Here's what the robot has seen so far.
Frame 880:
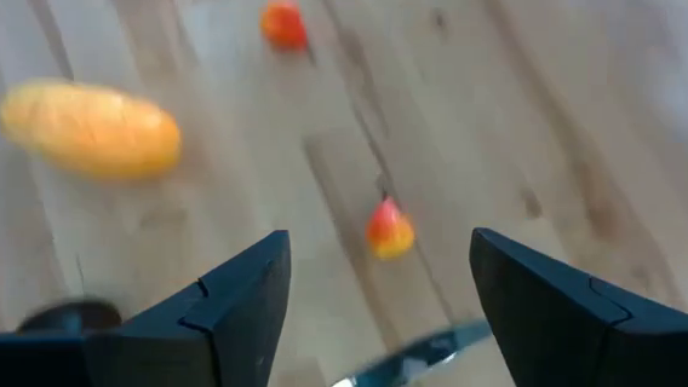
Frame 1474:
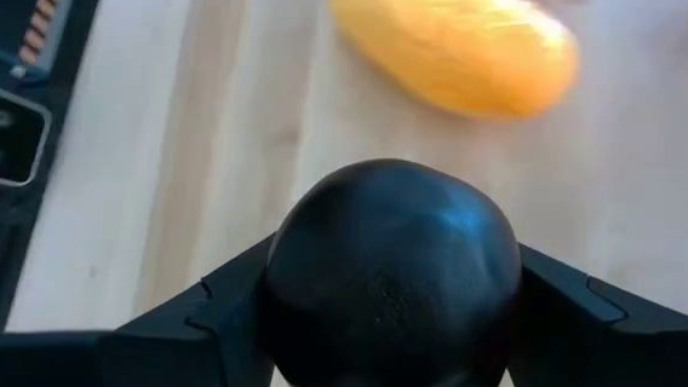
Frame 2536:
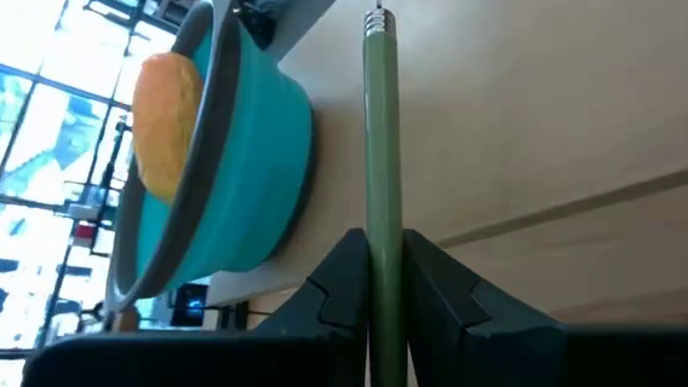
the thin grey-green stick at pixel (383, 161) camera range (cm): 9.7
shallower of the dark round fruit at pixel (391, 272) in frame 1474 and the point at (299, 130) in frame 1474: dark round fruit at pixel (391, 272) in frame 1474
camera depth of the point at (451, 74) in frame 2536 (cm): 17.1
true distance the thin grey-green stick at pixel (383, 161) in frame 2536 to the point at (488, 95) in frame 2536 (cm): 7.8
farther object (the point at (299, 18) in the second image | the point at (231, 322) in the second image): point at (299, 18) in the second image
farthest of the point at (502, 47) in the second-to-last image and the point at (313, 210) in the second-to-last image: point at (502, 47) in the second-to-last image
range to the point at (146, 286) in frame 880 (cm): 26.0
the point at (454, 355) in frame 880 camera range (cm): 24.8
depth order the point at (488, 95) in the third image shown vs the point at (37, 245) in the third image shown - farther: point at (37, 245) in the third image shown
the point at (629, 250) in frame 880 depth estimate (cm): 25.4
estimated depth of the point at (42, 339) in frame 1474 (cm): 3.7
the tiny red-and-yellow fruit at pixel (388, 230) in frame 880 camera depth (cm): 23.4
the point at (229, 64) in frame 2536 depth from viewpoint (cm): 18.4
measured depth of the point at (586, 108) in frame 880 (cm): 26.9
